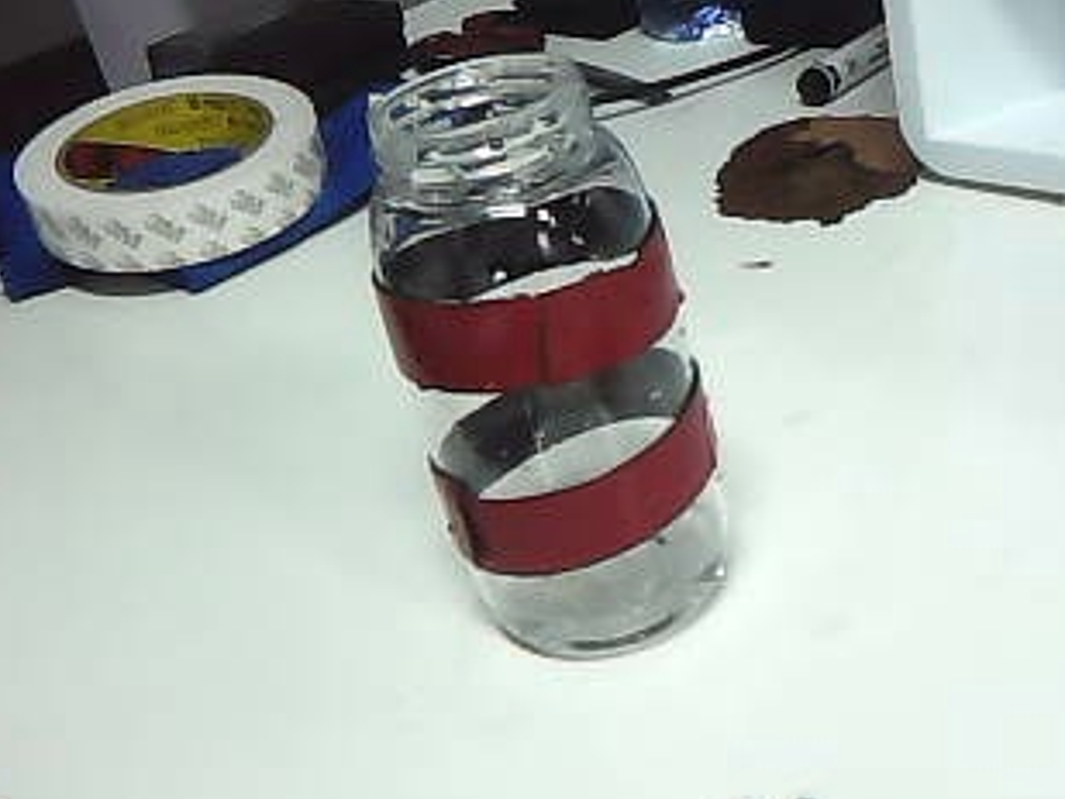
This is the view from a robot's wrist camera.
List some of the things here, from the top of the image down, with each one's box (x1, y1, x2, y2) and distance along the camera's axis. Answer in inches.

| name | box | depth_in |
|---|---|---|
| marker pen | [796, 24, 889, 107] | 25.7 |
| clear glass jar | [369, 55, 727, 658] | 12.3 |
| roll of tape | [14, 76, 324, 272] | 23.7 |

